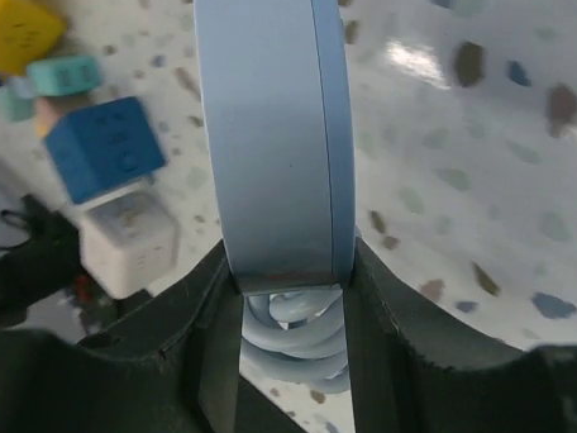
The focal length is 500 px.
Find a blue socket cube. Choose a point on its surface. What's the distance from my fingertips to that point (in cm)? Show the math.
Where the fingertips would meet: at (295, 245), depth ≈ 14.9 cm
Blue socket cube: at (103, 146), depth ≈ 35.0 cm
Ahead = object depth - fingertip depth = 35.0 - 14.9 = 20.1 cm
Right of the fingertips ≈ -13.7 cm
Down from the fingertips ≈ -4.5 cm
Straight-line distance = √(ahead² + right² + down²) = √(20.1² + (-13.7)² + (-4.5)²) = 24.7 cm
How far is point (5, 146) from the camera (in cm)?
60.7
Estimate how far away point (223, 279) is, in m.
0.108
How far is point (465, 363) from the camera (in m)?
0.062
